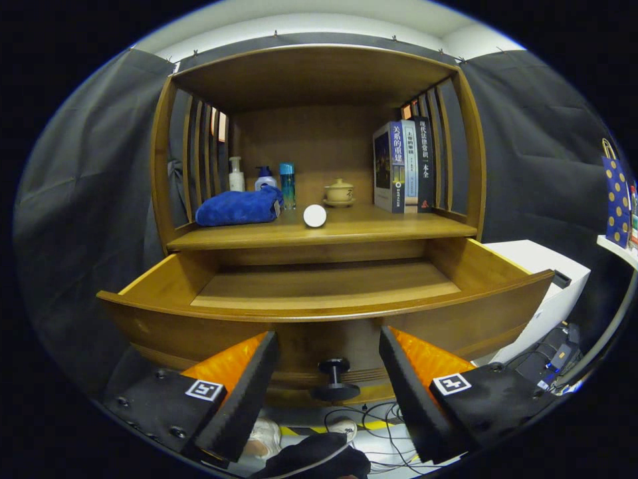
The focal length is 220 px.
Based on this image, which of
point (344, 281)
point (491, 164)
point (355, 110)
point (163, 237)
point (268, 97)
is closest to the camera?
point (163, 237)

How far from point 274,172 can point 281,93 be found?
277 millimetres

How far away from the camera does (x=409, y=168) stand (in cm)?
43.5

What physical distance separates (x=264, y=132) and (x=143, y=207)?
749 mm

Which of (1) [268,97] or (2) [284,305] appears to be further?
(1) [268,97]

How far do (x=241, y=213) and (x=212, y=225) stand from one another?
7.3cm

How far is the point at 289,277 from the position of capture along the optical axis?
17.18 inches

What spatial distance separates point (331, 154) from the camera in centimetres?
60.4

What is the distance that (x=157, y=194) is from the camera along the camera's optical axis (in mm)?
282

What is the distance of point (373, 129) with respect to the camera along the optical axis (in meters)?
0.58

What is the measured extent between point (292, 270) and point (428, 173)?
0.40 m

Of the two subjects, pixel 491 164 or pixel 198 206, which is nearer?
pixel 198 206

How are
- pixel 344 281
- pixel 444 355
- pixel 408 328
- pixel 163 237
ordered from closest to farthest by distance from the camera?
pixel 444 355 → pixel 408 328 → pixel 163 237 → pixel 344 281

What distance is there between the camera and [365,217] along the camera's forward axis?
433 mm

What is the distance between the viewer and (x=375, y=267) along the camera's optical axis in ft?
1.50

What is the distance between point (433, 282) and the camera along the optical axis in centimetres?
37.1

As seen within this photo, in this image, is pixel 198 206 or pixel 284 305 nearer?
pixel 284 305

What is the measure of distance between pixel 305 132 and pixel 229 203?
353mm

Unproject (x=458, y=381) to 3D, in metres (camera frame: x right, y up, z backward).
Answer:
(0.056, -0.066, -0.055)

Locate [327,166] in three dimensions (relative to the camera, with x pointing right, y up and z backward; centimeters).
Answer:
(2.5, 24.9, -61.5)

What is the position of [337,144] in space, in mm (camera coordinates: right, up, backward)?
(54, 327, -595)

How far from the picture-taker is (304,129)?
1.892 ft

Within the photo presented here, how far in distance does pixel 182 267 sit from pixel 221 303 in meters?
0.10
